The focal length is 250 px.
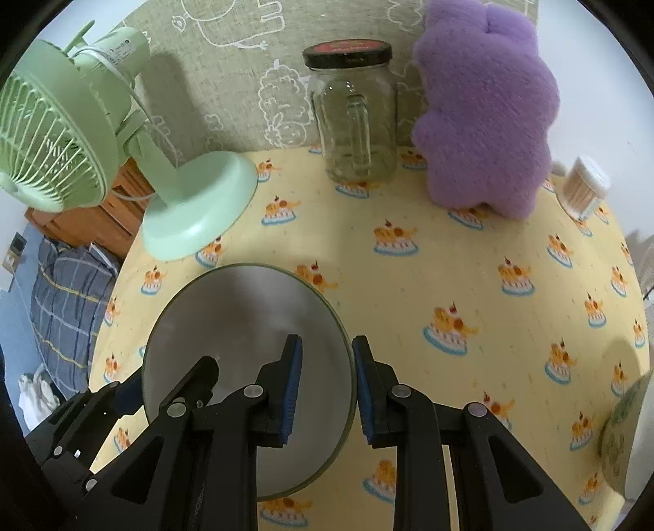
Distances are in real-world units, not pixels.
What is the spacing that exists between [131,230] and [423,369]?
69.6cm

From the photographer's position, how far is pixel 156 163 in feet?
0.671

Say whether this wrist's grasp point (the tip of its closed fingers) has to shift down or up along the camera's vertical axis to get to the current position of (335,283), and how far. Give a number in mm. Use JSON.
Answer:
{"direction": "up", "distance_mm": 34}

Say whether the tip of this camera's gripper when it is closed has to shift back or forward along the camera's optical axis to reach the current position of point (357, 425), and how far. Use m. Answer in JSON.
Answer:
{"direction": "forward", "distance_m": 0.021}

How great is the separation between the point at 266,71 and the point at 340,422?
323 millimetres

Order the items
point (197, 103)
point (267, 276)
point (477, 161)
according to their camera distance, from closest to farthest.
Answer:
point (267, 276), point (477, 161), point (197, 103)

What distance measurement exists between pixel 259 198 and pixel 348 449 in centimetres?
25.0

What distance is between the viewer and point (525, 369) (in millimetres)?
140

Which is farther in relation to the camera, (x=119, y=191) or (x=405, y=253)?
(x=119, y=191)

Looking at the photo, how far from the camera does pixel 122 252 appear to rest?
0.631m

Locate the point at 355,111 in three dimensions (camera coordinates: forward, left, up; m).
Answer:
(0.159, -0.023, 0.128)

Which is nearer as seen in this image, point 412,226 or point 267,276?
point 267,276

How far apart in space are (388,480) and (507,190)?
9.62 inches

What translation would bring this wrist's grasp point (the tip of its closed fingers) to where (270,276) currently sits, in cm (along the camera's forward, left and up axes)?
(0.6, 3.1, 3.8)

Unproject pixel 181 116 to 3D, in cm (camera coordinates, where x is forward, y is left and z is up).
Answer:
(25.5, 20.2, 23.0)

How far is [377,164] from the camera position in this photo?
0.711 ft

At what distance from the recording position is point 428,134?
173mm

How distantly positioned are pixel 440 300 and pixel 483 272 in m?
0.050

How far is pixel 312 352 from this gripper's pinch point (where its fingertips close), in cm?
0.8

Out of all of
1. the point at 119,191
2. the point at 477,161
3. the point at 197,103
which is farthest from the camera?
the point at 119,191

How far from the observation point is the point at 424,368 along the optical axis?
0.522 feet

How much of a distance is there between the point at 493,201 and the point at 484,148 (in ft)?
0.182

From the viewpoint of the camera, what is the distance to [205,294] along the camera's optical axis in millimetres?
141

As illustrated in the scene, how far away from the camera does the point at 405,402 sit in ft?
0.233

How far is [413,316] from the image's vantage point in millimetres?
177

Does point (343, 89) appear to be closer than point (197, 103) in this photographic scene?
Yes

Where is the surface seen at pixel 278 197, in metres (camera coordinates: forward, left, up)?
(0.253, 0.049, 0.086)
